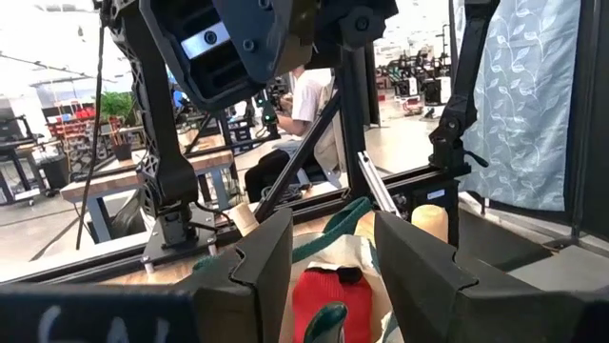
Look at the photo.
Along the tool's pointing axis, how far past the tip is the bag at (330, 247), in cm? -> 10.3 centimeters.
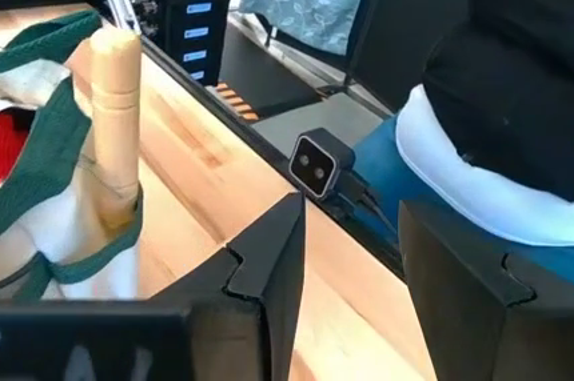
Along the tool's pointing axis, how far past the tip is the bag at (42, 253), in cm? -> 4.4 centimeters.
